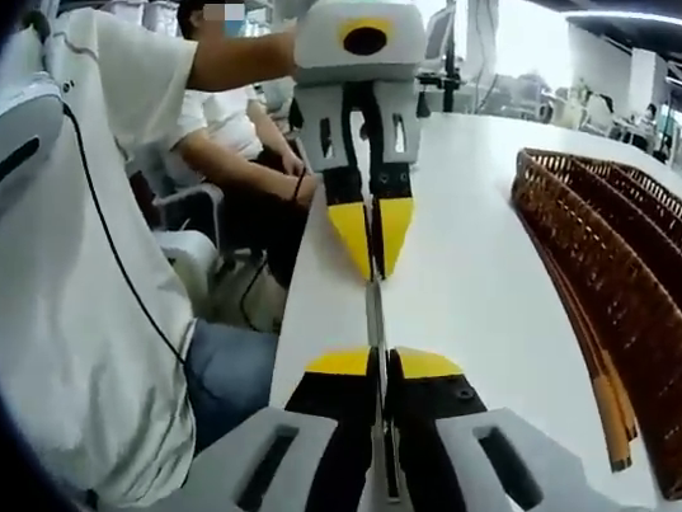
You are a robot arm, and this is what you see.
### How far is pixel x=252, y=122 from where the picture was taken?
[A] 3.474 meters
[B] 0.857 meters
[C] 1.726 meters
B

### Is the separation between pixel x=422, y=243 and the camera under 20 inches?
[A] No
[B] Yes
B

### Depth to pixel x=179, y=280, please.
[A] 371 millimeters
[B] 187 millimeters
A

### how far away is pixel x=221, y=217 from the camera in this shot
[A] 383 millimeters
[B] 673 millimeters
B

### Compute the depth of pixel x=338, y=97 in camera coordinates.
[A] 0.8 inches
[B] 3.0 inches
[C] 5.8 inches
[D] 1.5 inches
C

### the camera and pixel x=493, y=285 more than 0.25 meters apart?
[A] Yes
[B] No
B

